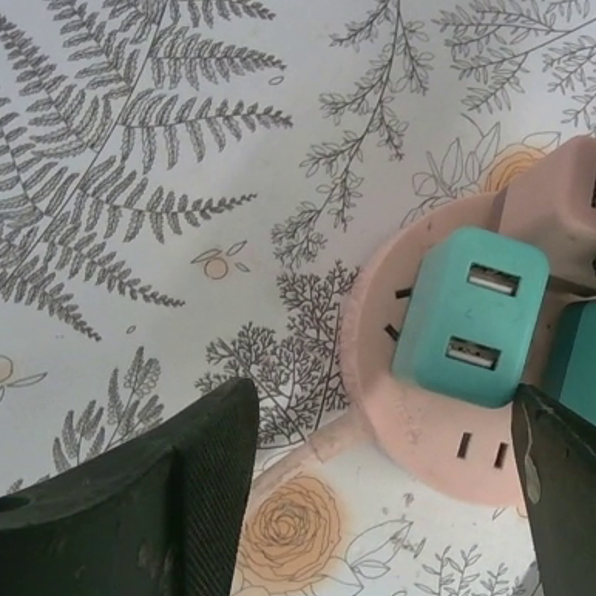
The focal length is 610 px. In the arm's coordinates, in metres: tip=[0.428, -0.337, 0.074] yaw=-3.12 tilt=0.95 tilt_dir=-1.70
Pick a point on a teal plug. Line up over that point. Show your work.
Teal plug: at (467, 332)
Where the gripper would land: (364, 388)
Offset right in the image ≈ 0.017 m
Offset up in the image ≈ 0.015 m
Image right, in the arm's axes = (cos(yaw), sin(yaw)) = (cos(-3.12), sin(-3.12)) = (-1.000, -0.022)
Image up, in the arm's axes = (-sin(yaw), cos(yaw)) = (0.022, -1.000)
Move = offset right × image right + offset up × image up = 0.017 × (-1.000, -0.022) + 0.015 × (0.022, -1.000) = (-0.017, -0.015) m
Goal = tip + move = (0.428, -0.337) + (-0.017, -0.015) = (0.411, -0.352) m
Distance to move = √((-0.017)² + (-0.015)²) = 0.023 m
Already lined up (within 0.02 m)? 0.023 ≥ 0.02, so no
